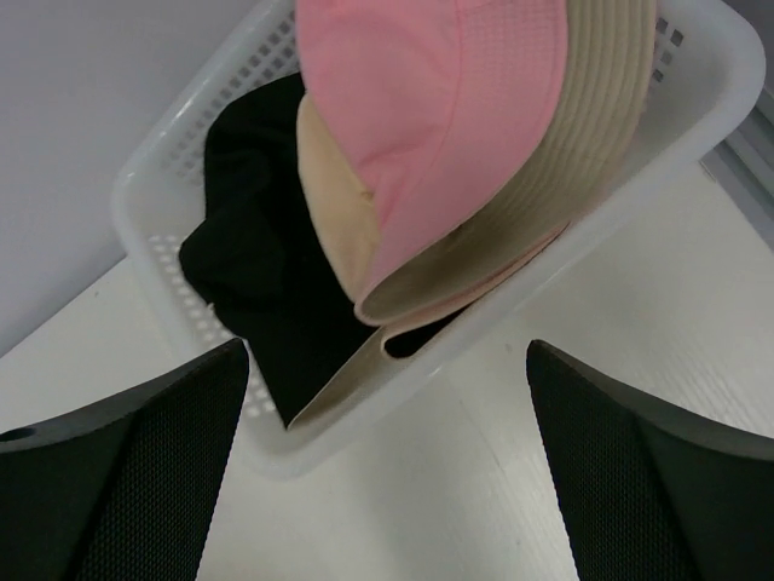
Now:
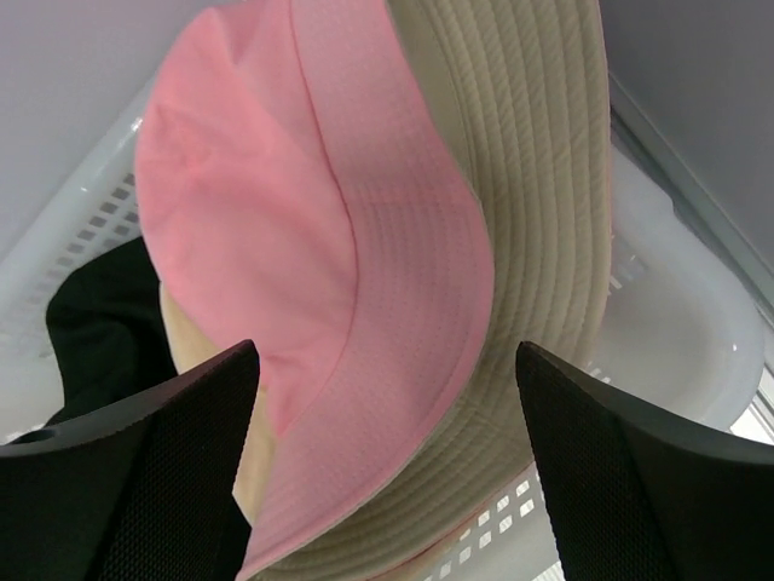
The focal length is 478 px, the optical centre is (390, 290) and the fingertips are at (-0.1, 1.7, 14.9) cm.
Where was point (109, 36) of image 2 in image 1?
out of view
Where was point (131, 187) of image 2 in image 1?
[292, 22]
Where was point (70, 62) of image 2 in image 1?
out of view
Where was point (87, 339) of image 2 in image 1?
[232, 163]
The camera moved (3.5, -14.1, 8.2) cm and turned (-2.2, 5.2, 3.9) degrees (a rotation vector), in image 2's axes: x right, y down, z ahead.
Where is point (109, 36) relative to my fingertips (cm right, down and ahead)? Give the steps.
Match in image 1: out of view, so can't triangulate
Depth by eye ≈ 21.2 cm
Right of the camera ≈ -12.6 cm
Down from the camera ≈ -11.4 cm
From the fingertips = (right, down, depth) - fingertips = (-12.6, -11.4, 21.2) - (-0.1, 1.7, 14.9) = (-12.5, -13.1, 6.3) cm
Between the fingers? no
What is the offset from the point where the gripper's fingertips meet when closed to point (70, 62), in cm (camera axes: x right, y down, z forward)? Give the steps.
Match in image 1: out of view, so can't triangulate
Depth by eye ≈ 21.2 cm
Right of the camera = (x - centre x) × depth / focal length = (70 - 390) × 21.2 / 478 = -14.2 cm
Down from the camera = (y - centre y) × depth / focal length = (62 - 290) × 21.2 / 478 = -10.1 cm
From the fingertips = (right, down, depth) - fingertips = (-14.2, -10.1, 21.2) - (-0.1, 1.7, 14.9) = (-14.1, -11.8, 6.3) cm
Between the fingers? no
